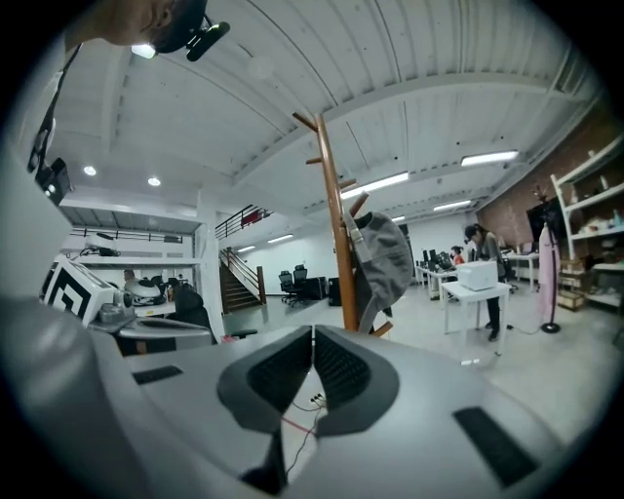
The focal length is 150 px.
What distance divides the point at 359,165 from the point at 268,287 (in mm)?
4992

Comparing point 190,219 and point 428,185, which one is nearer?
point 190,219

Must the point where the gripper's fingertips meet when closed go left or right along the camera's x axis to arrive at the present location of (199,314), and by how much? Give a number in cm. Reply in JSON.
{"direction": "left", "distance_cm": 95.0}

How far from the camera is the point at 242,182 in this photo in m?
2.06

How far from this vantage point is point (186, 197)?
216.1 centimetres

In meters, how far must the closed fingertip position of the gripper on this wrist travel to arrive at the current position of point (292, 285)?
4.70

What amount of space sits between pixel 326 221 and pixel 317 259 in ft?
3.99

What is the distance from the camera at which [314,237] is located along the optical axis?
4632 millimetres

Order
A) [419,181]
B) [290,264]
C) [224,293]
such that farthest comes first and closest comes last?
[290,264] → [224,293] → [419,181]

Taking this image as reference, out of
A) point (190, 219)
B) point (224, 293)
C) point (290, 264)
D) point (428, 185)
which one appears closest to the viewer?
point (190, 219)

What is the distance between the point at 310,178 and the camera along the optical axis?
8.397 ft

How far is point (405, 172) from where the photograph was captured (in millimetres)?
1869

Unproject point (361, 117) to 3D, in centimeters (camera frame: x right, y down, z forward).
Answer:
(56.2, -156.7, 133.8)

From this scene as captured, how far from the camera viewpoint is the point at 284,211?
3.31 meters

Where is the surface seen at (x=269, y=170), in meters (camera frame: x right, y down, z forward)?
(-0.704, -1.292, 2.143)

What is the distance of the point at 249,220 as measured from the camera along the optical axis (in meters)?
4.69

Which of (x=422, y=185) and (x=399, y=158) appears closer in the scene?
(x=399, y=158)

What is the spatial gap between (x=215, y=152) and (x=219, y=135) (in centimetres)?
30.3

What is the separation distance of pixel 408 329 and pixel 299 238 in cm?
384.5

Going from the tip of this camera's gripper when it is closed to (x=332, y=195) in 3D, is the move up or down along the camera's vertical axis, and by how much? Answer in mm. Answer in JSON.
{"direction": "up", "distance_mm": 183}

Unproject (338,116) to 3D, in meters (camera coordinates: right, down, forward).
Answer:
(0.258, -1.367, 1.183)

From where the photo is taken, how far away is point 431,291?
10.052ft

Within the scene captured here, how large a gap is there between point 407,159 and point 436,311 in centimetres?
293.0

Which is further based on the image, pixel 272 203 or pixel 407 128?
pixel 272 203

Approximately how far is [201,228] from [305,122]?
6.087 feet

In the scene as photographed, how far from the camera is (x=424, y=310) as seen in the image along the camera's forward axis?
2.52 m

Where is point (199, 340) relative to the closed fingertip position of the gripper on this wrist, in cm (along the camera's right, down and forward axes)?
(-12.1, 4.8, 1.8)
